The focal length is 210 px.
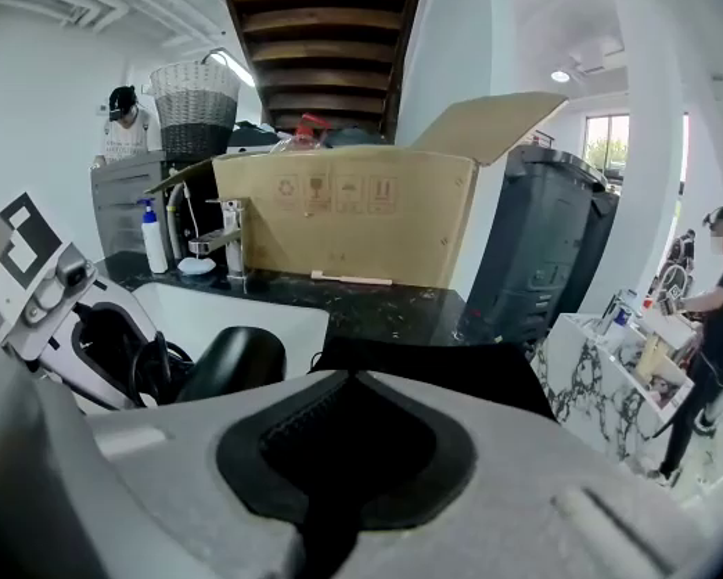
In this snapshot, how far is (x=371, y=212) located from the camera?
372 millimetres

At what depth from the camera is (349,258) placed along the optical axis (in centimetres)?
43.4

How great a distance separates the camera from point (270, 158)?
0.317 metres

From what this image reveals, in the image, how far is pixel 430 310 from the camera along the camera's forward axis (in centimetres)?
39.4

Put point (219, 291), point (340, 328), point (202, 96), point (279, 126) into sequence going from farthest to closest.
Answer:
1. point (279, 126)
2. point (202, 96)
3. point (219, 291)
4. point (340, 328)

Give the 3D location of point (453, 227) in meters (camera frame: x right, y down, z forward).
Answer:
(0.186, -0.121, 0.390)

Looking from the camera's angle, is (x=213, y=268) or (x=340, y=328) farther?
(x=213, y=268)

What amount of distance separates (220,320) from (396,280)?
1.286ft

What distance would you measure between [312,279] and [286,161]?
244mm

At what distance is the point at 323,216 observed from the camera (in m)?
0.380

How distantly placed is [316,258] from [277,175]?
18.4 cm

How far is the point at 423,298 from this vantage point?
0.433 metres

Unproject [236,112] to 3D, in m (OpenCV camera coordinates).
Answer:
(-0.608, -0.840, 0.707)

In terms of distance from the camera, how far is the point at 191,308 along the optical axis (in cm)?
38.0

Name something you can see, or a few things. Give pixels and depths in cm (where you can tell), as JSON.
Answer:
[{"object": "dark bin", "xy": [551, 252]}, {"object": "black cloth bag", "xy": [468, 369], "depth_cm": 26.5}]

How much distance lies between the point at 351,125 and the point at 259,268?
7.240 ft

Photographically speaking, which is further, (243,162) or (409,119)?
(409,119)

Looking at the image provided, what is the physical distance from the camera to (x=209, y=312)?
38.4 cm
